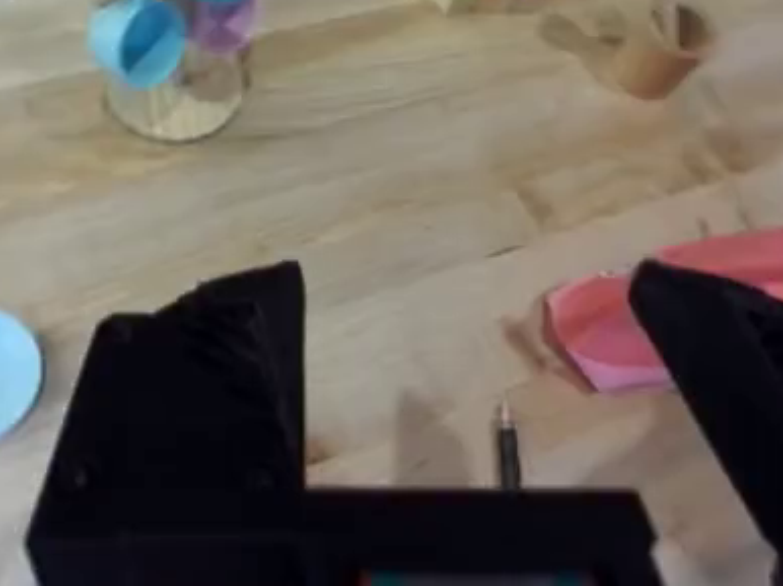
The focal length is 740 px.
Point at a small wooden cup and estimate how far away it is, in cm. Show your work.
Pixel: (652, 65)
Endpoints: (633, 24), (684, 76)
Size in pixels = √((684 − 633)² + (76 − 24)²) = 73 px
True size ≈ 5.7 cm
Distance = focal length × true size ÷ size in pixels = 740 × 5.7 ÷ 73 = 57.8 cm
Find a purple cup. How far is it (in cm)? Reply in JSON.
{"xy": [222, 19], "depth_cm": 51.5}
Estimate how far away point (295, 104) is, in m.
0.57
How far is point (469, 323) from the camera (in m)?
0.51
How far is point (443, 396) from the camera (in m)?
0.49
